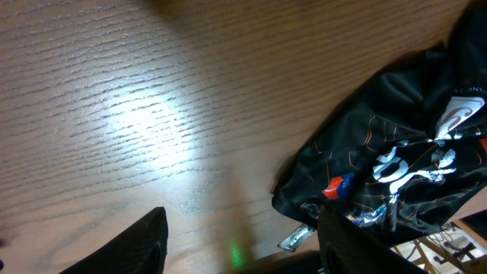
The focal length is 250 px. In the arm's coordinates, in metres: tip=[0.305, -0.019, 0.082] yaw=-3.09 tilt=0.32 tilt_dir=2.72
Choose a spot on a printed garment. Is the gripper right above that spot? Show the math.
Printed garment: at (389, 164)
Going straight down, the gripper lands at: (202, 114)
Gap right in the picture ~ 0.172 m
Gap up in the picture ~ -0.071 m
Picture right, in the arm's axes = (cos(yaw), sin(yaw)) = (cos(-3.09), sin(-3.09)) = (-0.999, -0.052)
Picture up, in the arm's axes = (-sin(yaw), cos(yaw)) = (0.052, -0.999)
Move = gap right * picture right + gap up * picture up = 0.172 * (-0.999, -0.052) + (-0.071) * (0.052, -0.999) = (-0.176, 0.062) m
New position = tip + move = (0.305, -0.019) + (-0.176, 0.062) = (0.129, 0.043) m
Length of the move = sqrt((-0.176)**2 + 0.062**2) = 0.187 m
Lined up (within 0.02 m)? 0.187 >= 0.02, so no
